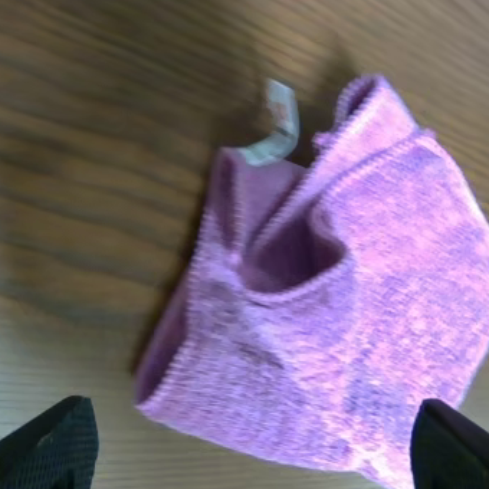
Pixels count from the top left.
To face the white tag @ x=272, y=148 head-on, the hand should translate 9 mm to the right and 29 mm up.
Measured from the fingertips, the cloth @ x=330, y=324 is 78 mm away.
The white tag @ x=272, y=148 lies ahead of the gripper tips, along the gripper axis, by 111 mm.
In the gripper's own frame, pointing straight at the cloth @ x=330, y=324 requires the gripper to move down.
